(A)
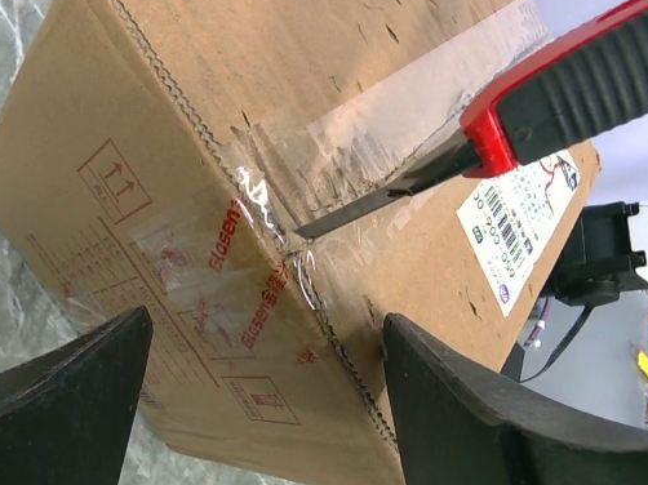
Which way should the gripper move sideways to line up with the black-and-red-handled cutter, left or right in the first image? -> Right.
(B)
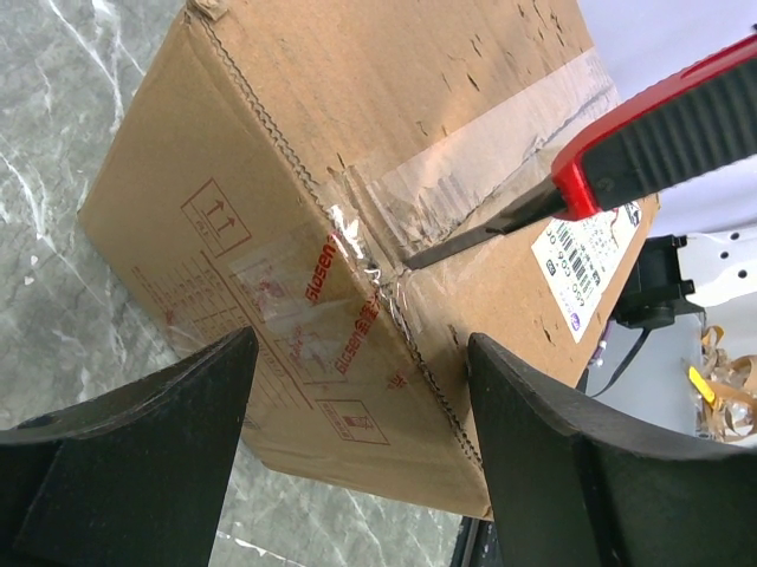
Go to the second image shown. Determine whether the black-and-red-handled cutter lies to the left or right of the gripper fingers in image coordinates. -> Right.
